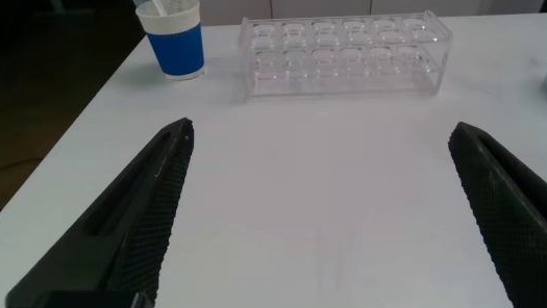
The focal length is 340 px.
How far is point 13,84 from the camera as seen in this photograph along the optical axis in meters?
2.147

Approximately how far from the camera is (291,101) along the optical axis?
406 millimetres

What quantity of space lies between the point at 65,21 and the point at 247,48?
3189 mm

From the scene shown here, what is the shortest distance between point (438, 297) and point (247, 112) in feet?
0.872

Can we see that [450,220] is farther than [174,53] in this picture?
No

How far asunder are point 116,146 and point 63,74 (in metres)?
2.248

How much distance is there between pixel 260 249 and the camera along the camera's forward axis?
26.3 centimetres

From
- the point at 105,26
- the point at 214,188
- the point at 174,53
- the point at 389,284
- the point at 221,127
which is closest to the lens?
the point at 389,284

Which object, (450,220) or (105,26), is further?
(105,26)

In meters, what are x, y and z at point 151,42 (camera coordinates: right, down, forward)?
(-0.155, -0.143, 0.431)

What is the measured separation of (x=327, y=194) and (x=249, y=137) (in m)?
0.111

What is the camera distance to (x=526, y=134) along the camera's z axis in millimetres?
333

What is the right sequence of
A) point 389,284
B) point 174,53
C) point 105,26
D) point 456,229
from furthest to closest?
1. point 105,26
2. point 174,53
3. point 456,229
4. point 389,284

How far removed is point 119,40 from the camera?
2.534 meters

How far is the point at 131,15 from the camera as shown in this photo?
9.419 ft

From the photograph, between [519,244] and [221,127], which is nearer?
[519,244]

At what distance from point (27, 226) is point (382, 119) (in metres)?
0.353

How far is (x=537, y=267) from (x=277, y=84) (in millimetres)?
358

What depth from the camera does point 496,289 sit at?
225 millimetres

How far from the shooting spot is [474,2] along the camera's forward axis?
1030mm

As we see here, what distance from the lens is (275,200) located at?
29.6 cm

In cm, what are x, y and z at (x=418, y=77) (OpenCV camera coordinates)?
(17.5, -9.3, 39.5)

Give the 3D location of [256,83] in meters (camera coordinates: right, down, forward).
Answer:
(-0.020, -0.085, 0.407)
